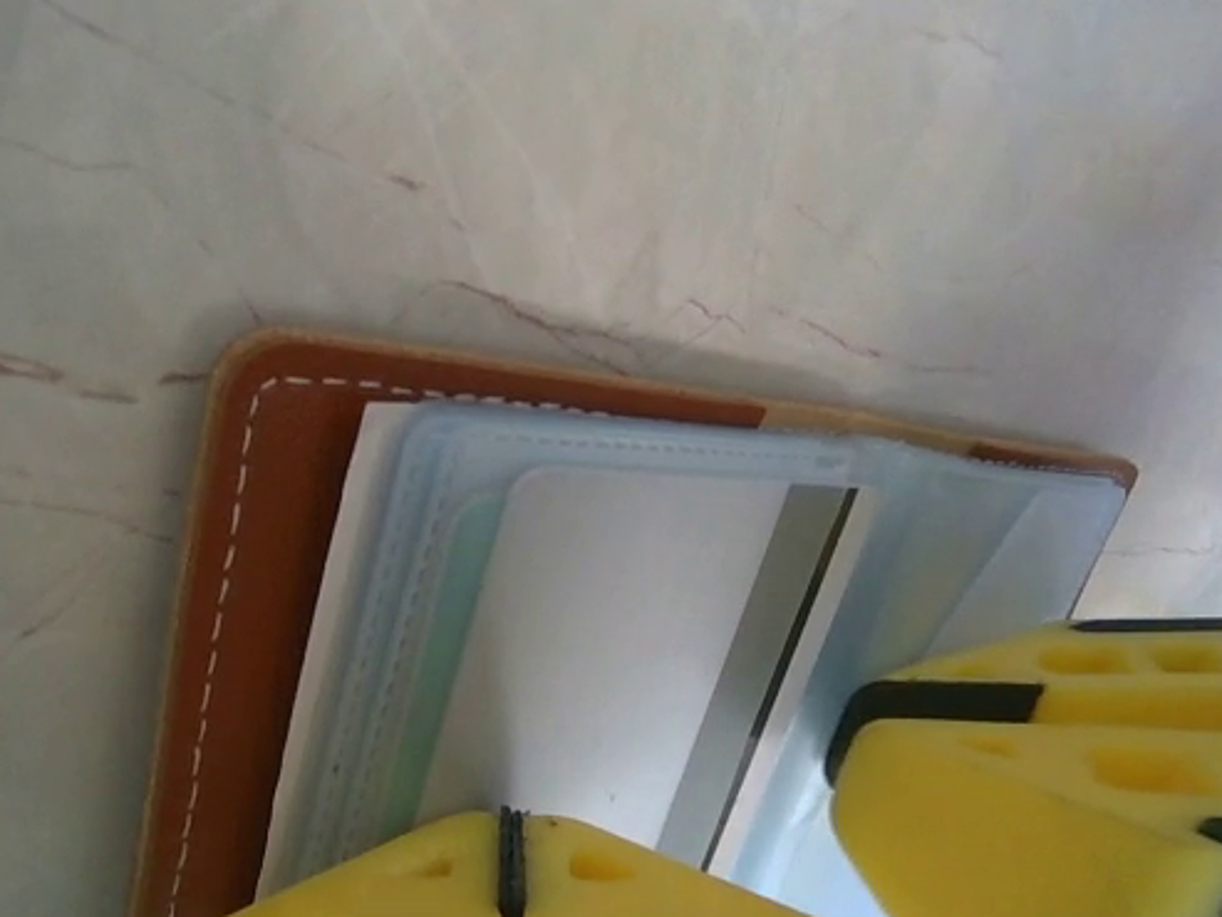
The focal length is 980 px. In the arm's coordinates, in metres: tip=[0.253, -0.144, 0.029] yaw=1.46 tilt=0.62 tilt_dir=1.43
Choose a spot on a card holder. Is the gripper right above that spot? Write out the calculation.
Card holder: pixel (202, 650)
Where the gripper would land: (466, 818)
Offset right in the picture ≈ -0.022 m
Offset up in the picture ≈ 0.028 m
Picture right, in the arm's axes = (cos(yaw), sin(yaw)) = (cos(1.46), sin(1.46)) = (0.111, 0.994)
Picture up, in the arm's axes = (-sin(yaw), cos(yaw)) = (-0.994, 0.111)
Move = offset right × picture right + offset up × picture up = -0.022 × (0.111, 0.994) + 0.028 × (-0.994, 0.111) = (-0.030, -0.019) m
New position = tip + move = (0.253, -0.144) + (-0.030, -0.019) = (0.223, -0.163) m
Distance to move = √((-0.030)² + (-0.019)²) = 0.036 m
Lined up (within 0.02 m)? 0.036 ≥ 0.02, so no
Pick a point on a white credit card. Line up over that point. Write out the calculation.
White credit card: pixel (620, 650)
Where the gripper would land: (466, 818)
Offset right in the picture ≈ 0.020 m
Offset up in the picture ≈ 0.012 m
Picture right, in the arm's axes = (cos(yaw), sin(yaw)) = (cos(1.46), sin(1.46)) = (0.111, 0.994)
Picture up, in the arm's axes = (-sin(yaw), cos(yaw)) = (-0.994, 0.111)
Move = offset right × picture right + offset up × picture up = 0.020 × (0.111, 0.994) + 0.012 × (-0.994, 0.111) = (-0.010, 0.021) m
New position = tip + move = (0.253, -0.144) + (-0.010, 0.021) = (0.243, -0.123) m
Distance to move = √((-0.010)² + 0.021²) = 0.023 m
Lined up before the move (within 0.02 m)? 0.023 ≥ 0.02, so no
